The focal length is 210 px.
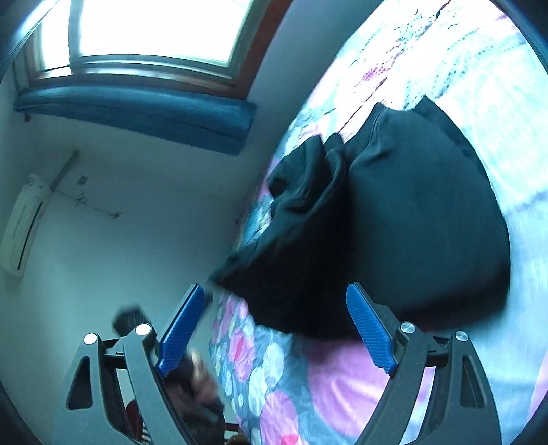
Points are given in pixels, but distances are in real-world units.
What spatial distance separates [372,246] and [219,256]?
126.2cm

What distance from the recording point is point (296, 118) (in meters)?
0.62

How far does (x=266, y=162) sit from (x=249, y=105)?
345 mm

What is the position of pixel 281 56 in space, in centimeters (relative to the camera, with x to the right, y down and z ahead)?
(1.4, -61.0, 55.1)

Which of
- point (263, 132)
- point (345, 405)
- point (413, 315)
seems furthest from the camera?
point (263, 132)

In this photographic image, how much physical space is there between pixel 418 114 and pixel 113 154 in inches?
63.01

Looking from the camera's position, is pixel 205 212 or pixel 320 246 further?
pixel 205 212

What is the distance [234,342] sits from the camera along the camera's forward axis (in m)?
0.58

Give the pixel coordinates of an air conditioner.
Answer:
(21, 223)

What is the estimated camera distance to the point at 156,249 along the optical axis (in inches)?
45.52

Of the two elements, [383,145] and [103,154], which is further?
[103,154]

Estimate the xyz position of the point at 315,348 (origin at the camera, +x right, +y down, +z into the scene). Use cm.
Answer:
(4.7, 14.5, 23.4)

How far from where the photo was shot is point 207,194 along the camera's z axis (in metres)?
1.39

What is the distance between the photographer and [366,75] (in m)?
0.27

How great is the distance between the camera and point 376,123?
0.19m

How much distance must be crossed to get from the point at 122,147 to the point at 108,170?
27.0cm

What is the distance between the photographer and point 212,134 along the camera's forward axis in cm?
74.8

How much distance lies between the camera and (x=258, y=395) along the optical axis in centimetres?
32.0
